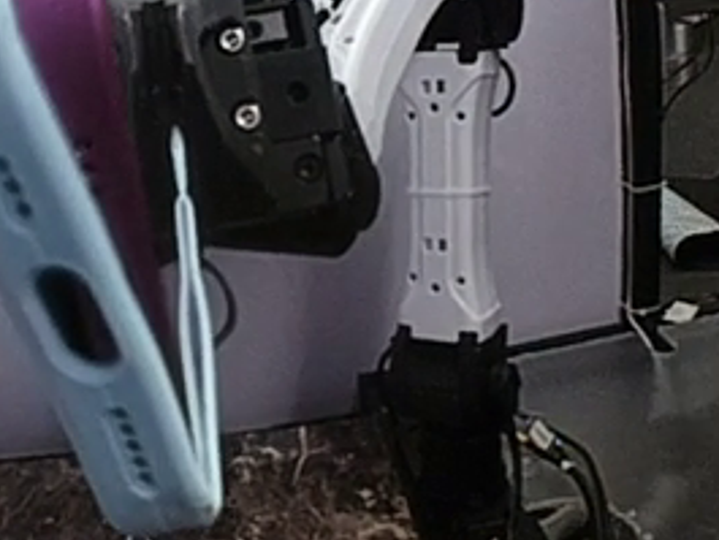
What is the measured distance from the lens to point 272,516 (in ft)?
2.329

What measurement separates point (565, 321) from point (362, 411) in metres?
0.229

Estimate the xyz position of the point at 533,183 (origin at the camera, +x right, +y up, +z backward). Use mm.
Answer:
(167, 80, -879)

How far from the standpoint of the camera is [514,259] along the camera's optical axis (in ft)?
2.976

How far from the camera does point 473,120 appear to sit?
600 millimetres

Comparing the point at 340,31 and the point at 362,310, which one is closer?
the point at 340,31

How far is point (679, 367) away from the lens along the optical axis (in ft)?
2.802

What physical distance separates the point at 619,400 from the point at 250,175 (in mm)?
648

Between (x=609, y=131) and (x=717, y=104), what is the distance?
4.150 meters

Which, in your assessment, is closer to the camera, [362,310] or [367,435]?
[367,435]

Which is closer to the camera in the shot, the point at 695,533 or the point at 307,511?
the point at 695,533

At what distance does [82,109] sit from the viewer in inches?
2.83

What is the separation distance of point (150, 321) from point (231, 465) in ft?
2.380

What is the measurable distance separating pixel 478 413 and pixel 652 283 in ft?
1.182

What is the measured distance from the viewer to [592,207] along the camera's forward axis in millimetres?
899

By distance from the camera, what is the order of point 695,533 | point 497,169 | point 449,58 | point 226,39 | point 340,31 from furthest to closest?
1. point 497,169
2. point 695,533
3. point 449,58
4. point 340,31
5. point 226,39

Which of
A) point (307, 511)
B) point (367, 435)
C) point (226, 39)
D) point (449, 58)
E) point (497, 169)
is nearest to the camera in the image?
point (226, 39)

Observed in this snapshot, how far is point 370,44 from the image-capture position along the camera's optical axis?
0.443 m

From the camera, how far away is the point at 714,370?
2.770ft

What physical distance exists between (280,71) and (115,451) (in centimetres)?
19.1

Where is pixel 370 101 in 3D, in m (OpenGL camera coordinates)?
(0.006, 0.078, -0.428)

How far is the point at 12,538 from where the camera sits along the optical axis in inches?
27.10

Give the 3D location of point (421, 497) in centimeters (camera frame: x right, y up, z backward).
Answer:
(5.0, -17.5, -70.5)
